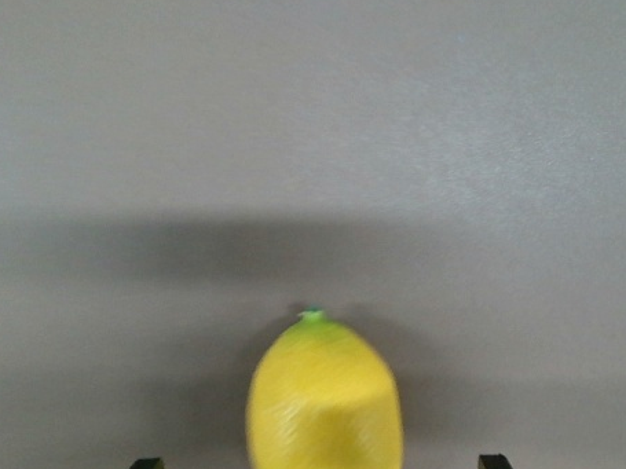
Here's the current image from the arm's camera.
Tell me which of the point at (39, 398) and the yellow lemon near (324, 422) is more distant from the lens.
point at (39, 398)

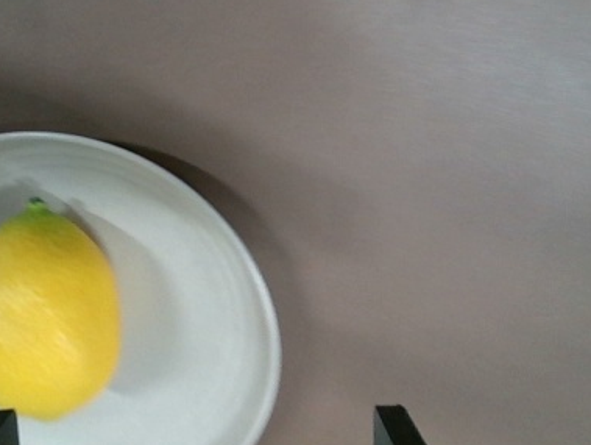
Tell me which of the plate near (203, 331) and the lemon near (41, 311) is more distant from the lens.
plate

